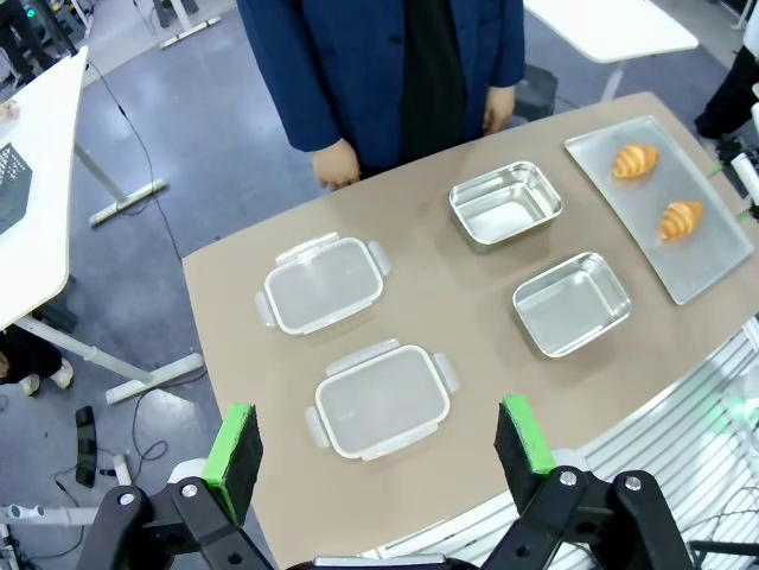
Q: which one's actually smaller, the container at (383, 398) or the croissant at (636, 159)?
A: croissant
Q: Looking at the picture, would you say the container at (383, 398) is left or right of the croissant?
A: left
Q: Someone wants to drag the tray at (689, 266) to the container at (383, 398). Do they drag it right or left in the picture?
A: left
Q: If the robot picked up the container at (383, 398) and carried it over to the tray at (689, 266), would it move up or down in the image?
A: up
